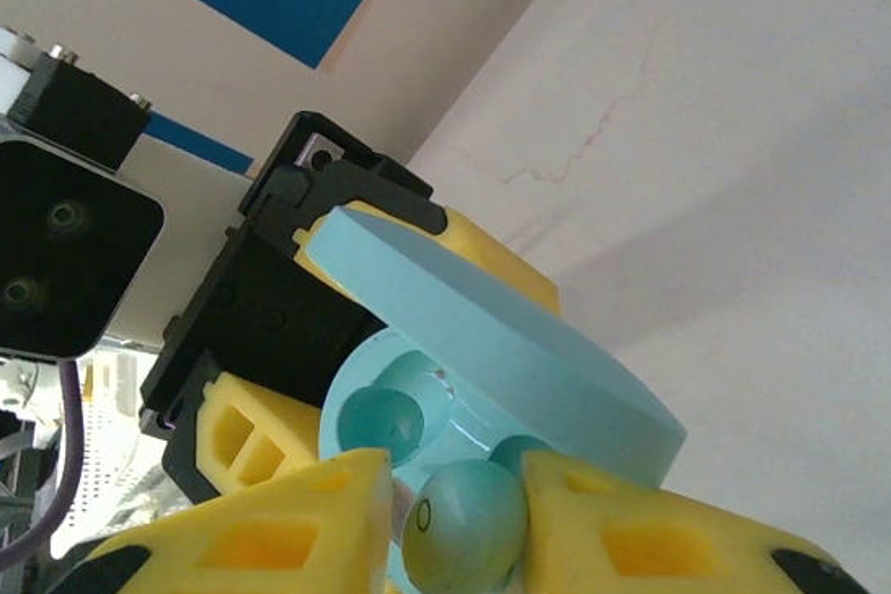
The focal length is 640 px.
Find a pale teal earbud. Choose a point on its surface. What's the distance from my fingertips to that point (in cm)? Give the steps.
Where the fingertips would meet: at (456, 479), depth ≈ 9.4 cm
Pale teal earbud: at (467, 523), depth ≈ 7.9 cm
Forward = object depth - fingertip depth = 7.9 - 9.4 = -1.5 cm
Right of the fingertips ≈ 0.1 cm
Down from the fingertips ≈ 0.0 cm
Straight-line distance = sqrt(forward^2 + right^2 + down^2) = sqrt((-1.5)^2 + 0.1^2 + 0.0^2) = 1.5 cm
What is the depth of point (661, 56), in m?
0.519
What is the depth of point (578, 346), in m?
0.083
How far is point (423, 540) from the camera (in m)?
0.082
